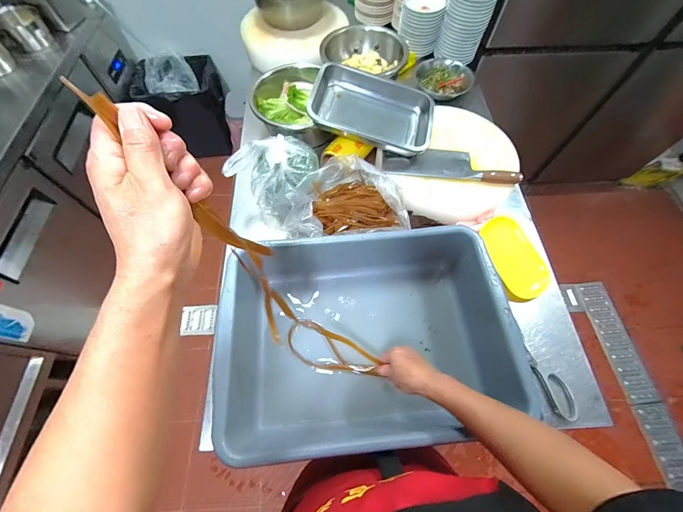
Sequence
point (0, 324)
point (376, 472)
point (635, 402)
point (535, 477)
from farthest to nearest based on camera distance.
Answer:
point (635, 402)
point (0, 324)
point (376, 472)
point (535, 477)

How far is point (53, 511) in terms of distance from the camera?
18.2 centimetres

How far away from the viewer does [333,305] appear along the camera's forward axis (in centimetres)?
66.5

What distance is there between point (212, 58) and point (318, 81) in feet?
3.602

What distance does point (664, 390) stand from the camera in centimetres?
138.0

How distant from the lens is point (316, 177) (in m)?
0.677

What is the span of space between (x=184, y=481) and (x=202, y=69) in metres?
1.731

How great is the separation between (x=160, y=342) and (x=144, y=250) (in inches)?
2.86

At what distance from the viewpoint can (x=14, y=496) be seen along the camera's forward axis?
18.1 centimetres

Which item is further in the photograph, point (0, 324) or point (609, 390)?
point (609, 390)

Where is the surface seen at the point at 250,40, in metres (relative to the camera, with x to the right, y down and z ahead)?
(-0.276, -0.653, 0.877)

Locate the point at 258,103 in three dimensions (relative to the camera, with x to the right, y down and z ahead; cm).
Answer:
(-22.3, -40.9, 77.2)

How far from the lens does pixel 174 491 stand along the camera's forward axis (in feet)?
3.478

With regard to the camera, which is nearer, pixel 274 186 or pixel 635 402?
pixel 274 186

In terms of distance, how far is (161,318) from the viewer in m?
0.214

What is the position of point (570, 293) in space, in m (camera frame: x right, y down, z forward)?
(1.364, 0.222, 1.723)

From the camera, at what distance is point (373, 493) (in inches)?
10.71

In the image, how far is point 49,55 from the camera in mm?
998

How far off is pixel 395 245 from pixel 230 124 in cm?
139.0

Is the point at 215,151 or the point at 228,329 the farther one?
the point at 215,151

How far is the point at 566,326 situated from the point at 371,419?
0.473 meters

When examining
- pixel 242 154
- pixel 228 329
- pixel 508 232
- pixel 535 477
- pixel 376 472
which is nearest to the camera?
pixel 535 477

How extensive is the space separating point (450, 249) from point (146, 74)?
62.65 inches
